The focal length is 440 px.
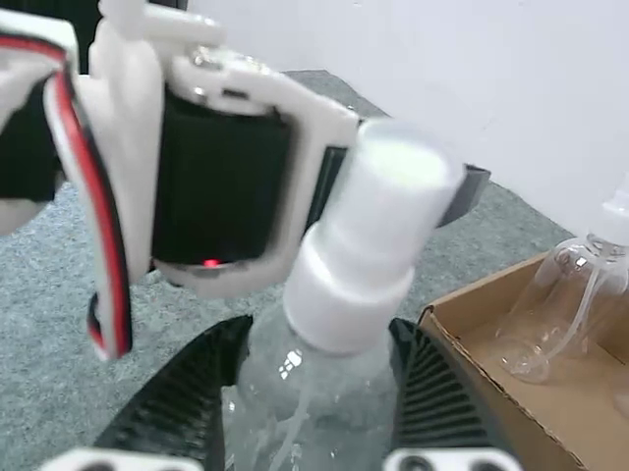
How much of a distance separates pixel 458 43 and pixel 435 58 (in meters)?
0.040

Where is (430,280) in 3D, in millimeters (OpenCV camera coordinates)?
(100, 41, 410)

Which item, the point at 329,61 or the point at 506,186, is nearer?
the point at 506,186

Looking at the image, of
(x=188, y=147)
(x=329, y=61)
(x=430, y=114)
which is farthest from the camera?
(x=329, y=61)

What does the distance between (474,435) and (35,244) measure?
1.063 ft

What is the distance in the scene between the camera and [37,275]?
0.289 m

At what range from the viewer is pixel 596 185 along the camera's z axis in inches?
19.69

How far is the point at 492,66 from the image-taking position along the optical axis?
0.551 m

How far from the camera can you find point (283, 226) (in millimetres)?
103

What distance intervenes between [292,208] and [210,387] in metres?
0.043

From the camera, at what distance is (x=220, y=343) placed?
110mm

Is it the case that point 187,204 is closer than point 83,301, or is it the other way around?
point 187,204

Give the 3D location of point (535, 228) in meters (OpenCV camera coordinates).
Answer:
(0.248, -0.010, 0.520)

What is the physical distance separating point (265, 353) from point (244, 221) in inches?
1.31

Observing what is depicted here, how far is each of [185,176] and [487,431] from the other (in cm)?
7.5

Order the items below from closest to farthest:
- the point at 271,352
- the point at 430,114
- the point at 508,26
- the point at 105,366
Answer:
the point at 271,352 → the point at 105,366 → the point at 508,26 → the point at 430,114

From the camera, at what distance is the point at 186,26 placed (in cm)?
8.3

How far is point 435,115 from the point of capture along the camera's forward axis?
636mm

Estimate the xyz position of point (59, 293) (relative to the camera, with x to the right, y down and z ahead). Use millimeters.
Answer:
(-167, 36, 281)

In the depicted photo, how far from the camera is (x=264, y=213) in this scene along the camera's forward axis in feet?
0.326

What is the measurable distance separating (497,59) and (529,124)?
3.47 inches

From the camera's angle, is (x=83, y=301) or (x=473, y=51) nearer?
(x=83, y=301)

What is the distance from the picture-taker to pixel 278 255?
0.105 metres
